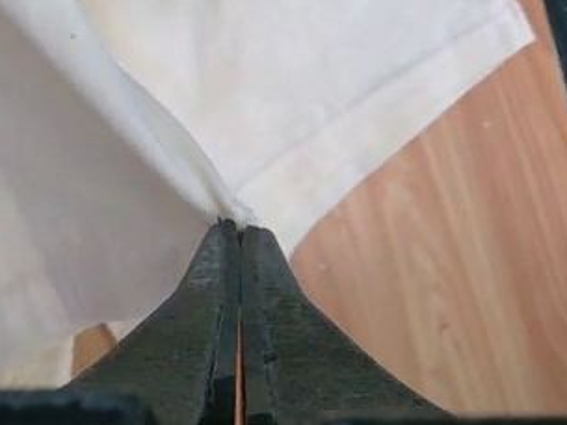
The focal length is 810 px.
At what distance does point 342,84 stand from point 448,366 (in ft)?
0.383

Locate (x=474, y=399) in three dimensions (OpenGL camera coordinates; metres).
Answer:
(0.074, -0.072, -0.322)

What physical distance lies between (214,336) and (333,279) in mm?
202

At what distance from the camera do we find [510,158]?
0.313 meters

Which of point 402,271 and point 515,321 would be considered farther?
point 515,321

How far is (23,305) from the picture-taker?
9.26 inches

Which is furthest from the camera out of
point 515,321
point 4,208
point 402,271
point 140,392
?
point 515,321

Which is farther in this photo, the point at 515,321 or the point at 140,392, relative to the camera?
the point at 515,321

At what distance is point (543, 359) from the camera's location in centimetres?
33.1

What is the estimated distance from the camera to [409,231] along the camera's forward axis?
30.2 cm

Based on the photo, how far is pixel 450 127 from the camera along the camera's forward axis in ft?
0.992

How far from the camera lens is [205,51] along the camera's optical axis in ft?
0.874

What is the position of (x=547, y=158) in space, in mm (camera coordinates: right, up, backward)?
(103, 22, -319)

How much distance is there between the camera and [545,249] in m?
0.324

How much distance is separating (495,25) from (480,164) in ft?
0.174

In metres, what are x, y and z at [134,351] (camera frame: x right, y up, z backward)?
(-0.016, -0.015, -0.089)

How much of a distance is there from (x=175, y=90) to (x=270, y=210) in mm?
53

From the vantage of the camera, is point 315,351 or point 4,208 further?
point 4,208

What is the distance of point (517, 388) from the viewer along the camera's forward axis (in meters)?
0.329

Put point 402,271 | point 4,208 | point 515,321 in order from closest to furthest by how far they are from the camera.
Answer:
1. point 4,208
2. point 402,271
3. point 515,321

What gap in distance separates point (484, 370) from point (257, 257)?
0.219 metres

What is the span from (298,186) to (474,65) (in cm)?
8.3

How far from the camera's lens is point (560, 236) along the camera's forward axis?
1.066 ft
